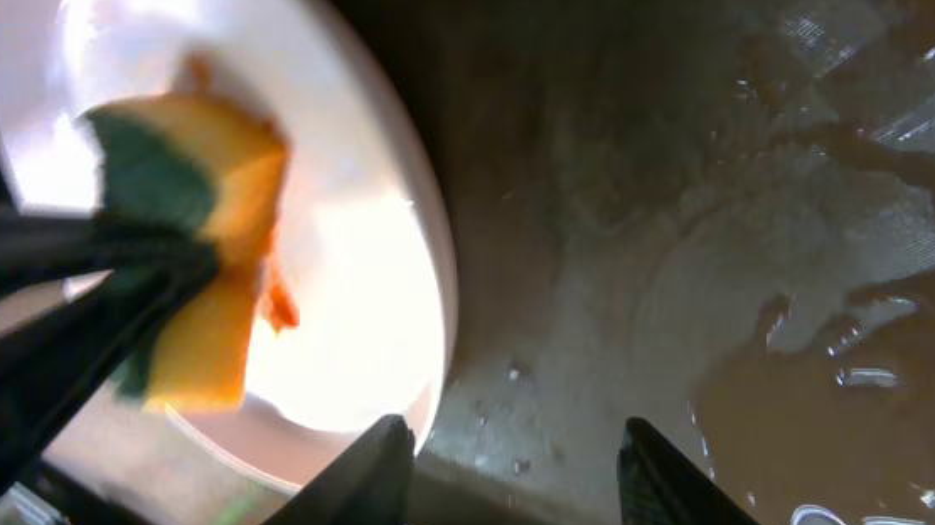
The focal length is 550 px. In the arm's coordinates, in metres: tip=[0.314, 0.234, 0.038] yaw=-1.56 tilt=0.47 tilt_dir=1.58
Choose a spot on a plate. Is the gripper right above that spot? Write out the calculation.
Plate: pixel (101, 10)
Going straight down, the gripper lands at: (596, 318)
Error right in the image ≈ -0.157 m
Error up in the image ≈ 0.067 m
Image right, in the arm's axes = (cos(yaw), sin(yaw)) = (cos(-1.56), sin(-1.56)) = (0.011, -1.000)
Image up, in the arm's axes = (-sin(yaw), cos(yaw)) = (1.000, 0.011)
Move = error right × image right + error up × image up = -0.157 × (0.011, -1.000) + 0.067 × (1.000, 0.011) = (0.065, 0.158) m
New position = tip + move = (0.314, 0.234) + (0.065, 0.158) = (0.379, 0.392) m
Distance to move = √(0.065² + 0.158²) = 0.171 m
Lined up (within 0.02 m)? 0.171 ≥ 0.02, so no
